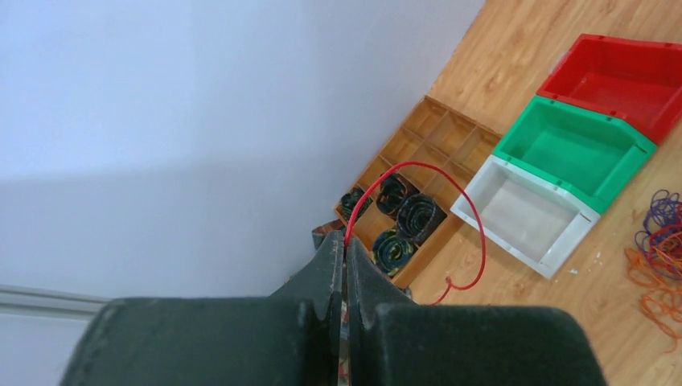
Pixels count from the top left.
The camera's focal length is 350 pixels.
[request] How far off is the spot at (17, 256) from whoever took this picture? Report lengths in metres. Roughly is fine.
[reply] 0.54 metres
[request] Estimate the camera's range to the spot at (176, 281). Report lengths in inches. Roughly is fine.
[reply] 28 inches
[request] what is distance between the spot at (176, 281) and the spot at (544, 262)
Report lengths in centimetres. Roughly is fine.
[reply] 68 centimetres
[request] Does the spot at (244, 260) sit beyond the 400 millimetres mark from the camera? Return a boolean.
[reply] True
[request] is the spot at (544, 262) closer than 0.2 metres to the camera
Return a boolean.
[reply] False
